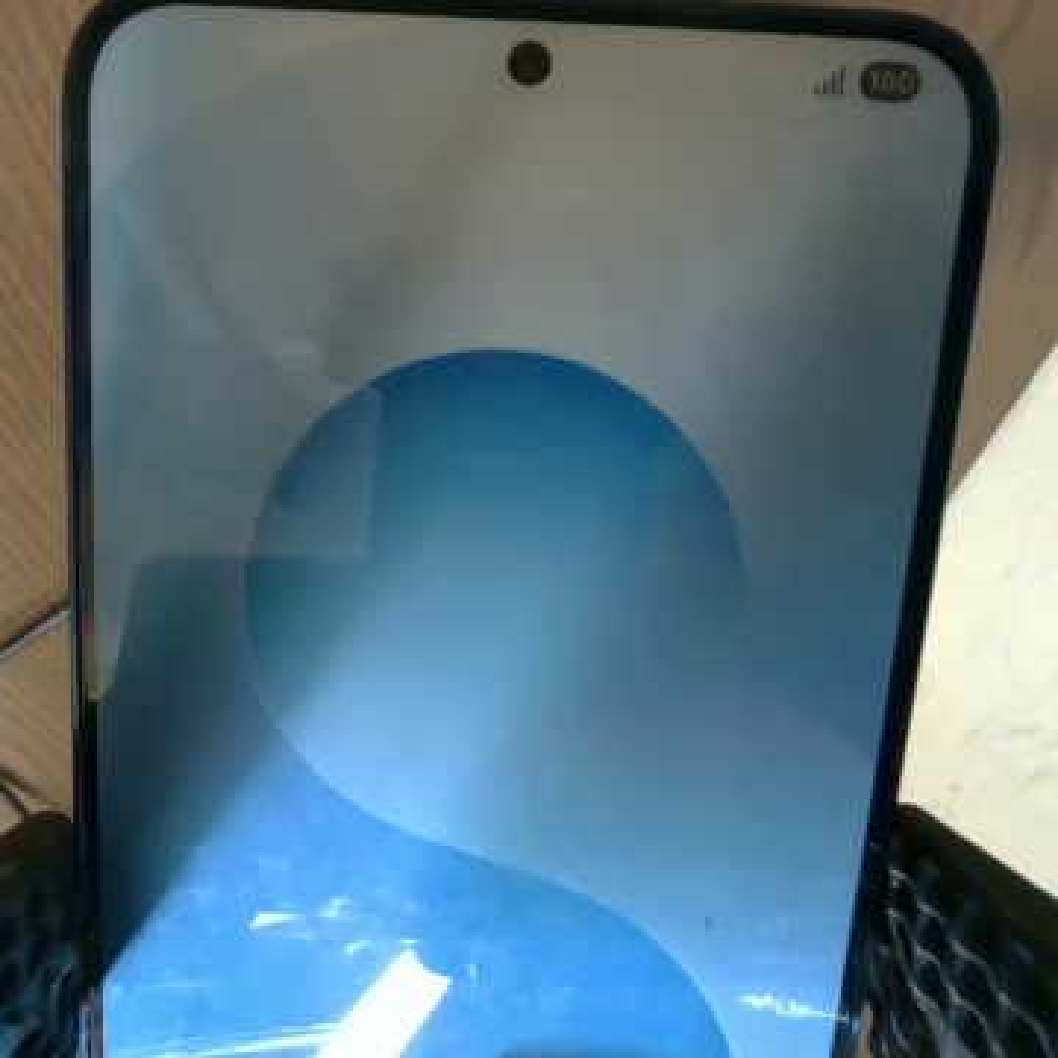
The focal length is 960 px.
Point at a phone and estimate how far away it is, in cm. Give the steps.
Position in the image: (527, 260)
Edges: (72, 529), (936, 529)
Apparent size = 936 - 72 = 864 px
Real size ≈ 7.3 cm
Distance from the camera = focal length * real size / apparent size = 960 * 7.3 / 864 = 8.1 cm
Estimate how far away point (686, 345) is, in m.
0.077
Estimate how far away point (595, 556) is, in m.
0.081
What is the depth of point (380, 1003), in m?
0.090
